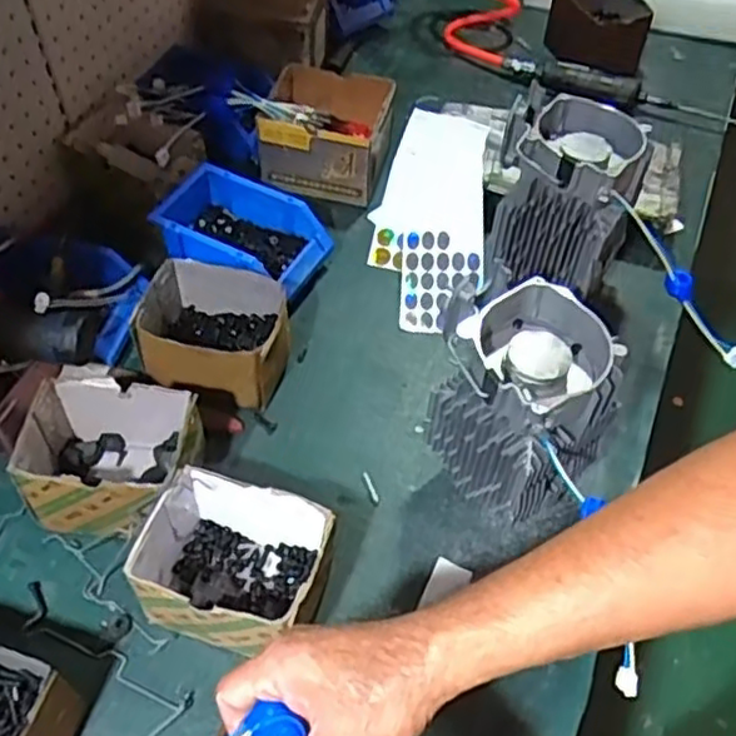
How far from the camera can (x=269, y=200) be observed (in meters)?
0.915

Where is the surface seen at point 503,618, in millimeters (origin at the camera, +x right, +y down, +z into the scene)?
(68, 125, 394)

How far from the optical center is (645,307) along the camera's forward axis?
0.967 metres

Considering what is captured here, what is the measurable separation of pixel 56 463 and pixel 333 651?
427 mm

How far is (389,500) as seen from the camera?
768mm

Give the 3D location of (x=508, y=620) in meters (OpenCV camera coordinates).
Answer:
(0.070, 0.126, 0.393)

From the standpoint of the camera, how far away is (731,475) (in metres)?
0.365

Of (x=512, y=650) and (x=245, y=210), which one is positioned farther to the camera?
(x=245, y=210)

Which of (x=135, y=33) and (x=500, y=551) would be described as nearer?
(x=500, y=551)

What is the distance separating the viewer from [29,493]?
0.675 metres

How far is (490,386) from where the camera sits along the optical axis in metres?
0.613

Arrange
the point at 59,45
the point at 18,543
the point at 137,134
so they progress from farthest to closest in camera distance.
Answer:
the point at 137,134
the point at 59,45
the point at 18,543

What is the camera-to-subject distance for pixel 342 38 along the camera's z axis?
1.183 meters

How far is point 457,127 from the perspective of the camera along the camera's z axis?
100.8cm

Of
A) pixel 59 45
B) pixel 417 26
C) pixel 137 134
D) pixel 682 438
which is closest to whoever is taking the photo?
pixel 59 45

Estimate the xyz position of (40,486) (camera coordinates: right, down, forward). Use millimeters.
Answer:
(-275, 100, 664)

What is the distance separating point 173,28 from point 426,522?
74.0 cm

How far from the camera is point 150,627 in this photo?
67.8 centimetres

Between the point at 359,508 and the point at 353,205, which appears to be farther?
the point at 353,205

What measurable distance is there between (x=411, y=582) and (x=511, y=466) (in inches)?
6.41

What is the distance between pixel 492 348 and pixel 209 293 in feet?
1.096

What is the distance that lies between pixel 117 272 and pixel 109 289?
0.033 m

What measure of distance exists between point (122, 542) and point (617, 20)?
997 millimetres
